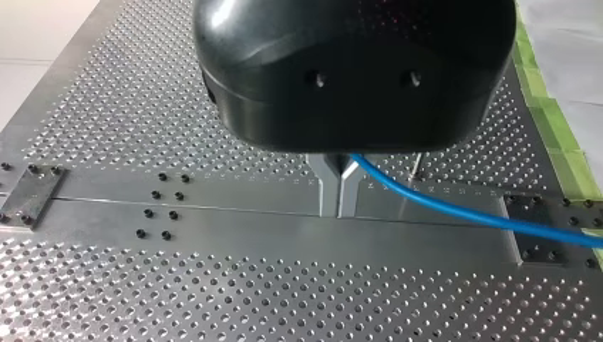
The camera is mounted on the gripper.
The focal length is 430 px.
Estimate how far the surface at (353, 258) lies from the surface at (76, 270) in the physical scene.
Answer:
31.3 cm
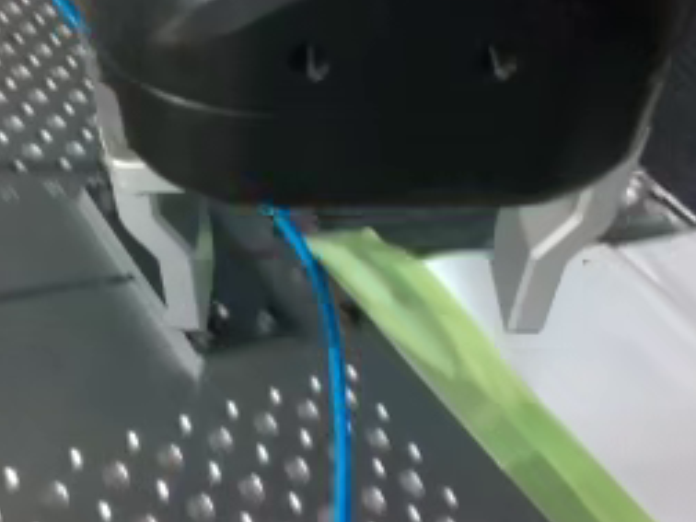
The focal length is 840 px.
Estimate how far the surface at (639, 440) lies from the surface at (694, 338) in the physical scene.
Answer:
11.8 cm
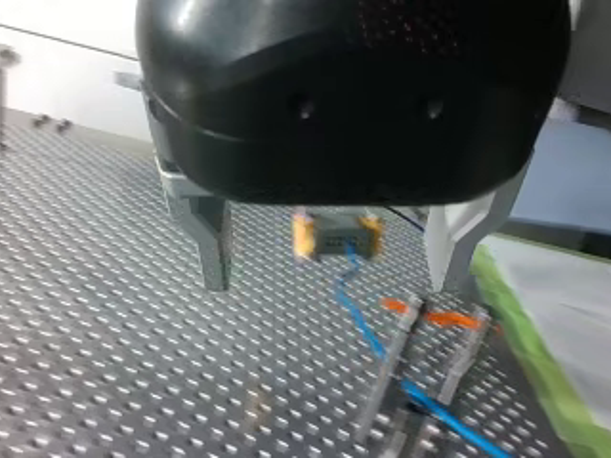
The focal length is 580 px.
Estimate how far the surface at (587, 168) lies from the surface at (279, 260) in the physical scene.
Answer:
80.0 cm
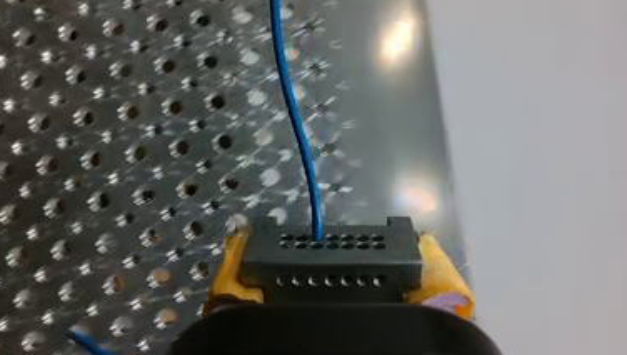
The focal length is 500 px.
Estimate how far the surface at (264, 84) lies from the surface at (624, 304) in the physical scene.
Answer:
22.5 cm
